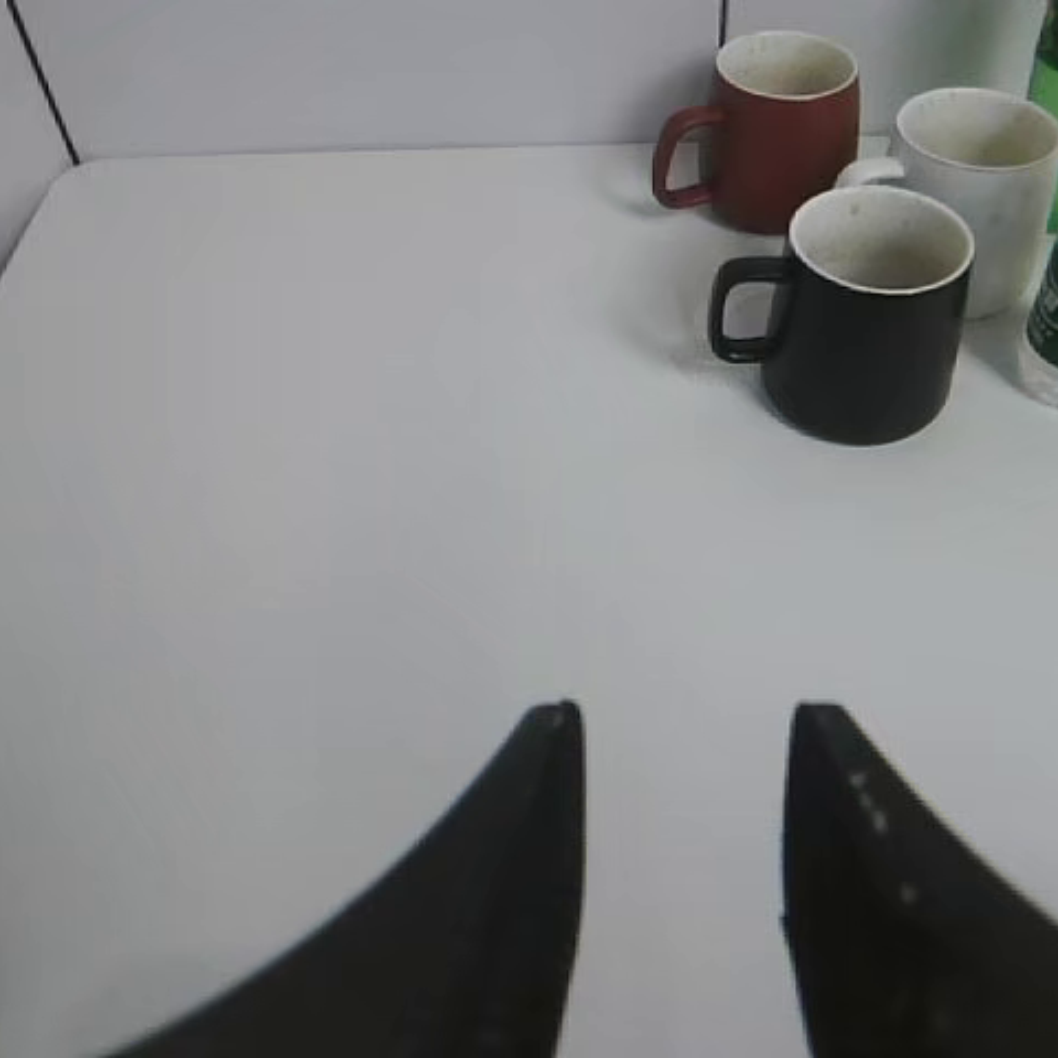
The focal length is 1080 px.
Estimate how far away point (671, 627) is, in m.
0.422
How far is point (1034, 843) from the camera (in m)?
0.364
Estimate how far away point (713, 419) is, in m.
0.506
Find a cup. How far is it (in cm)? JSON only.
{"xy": [783, 111], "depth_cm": 56.5}
